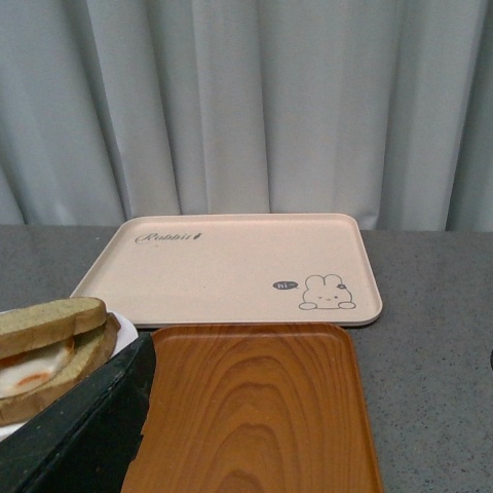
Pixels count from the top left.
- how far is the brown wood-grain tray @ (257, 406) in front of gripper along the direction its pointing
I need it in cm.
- Still 17.2 cm.
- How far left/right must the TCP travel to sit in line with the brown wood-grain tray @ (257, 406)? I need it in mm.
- That's 31 mm to the left.
